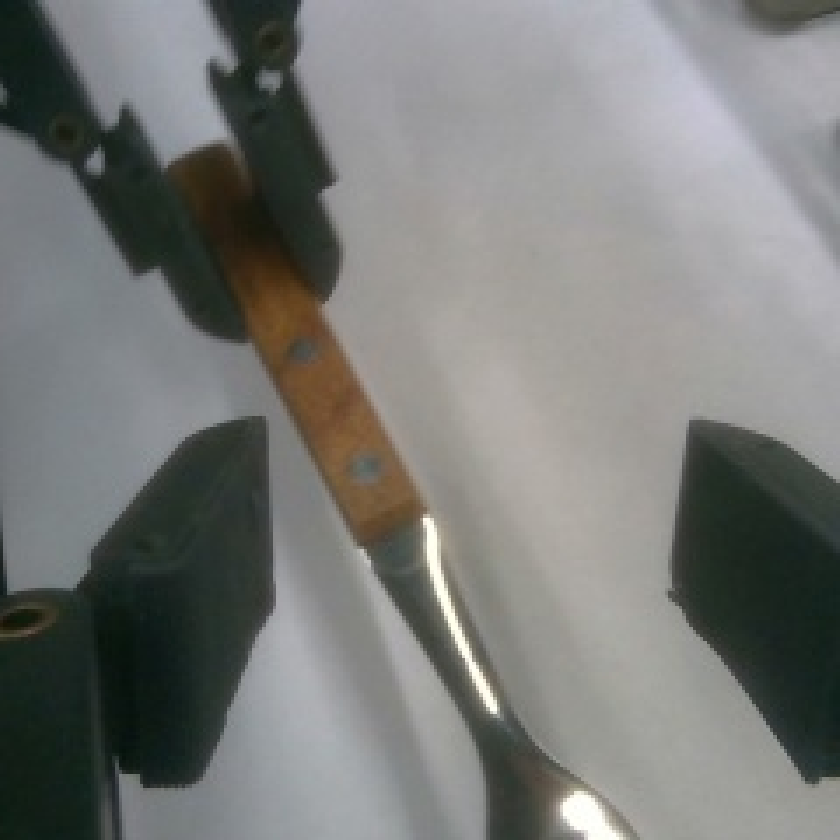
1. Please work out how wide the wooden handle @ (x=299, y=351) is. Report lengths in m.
0.013 m.
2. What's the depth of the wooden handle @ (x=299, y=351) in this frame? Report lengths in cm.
13.9 cm.
